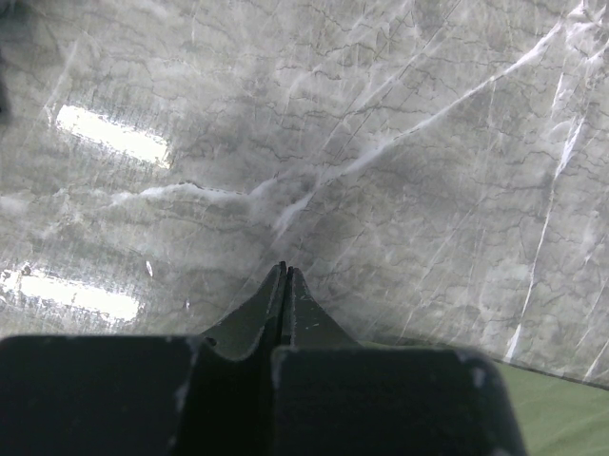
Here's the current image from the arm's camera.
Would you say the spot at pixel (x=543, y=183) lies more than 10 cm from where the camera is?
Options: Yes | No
Yes
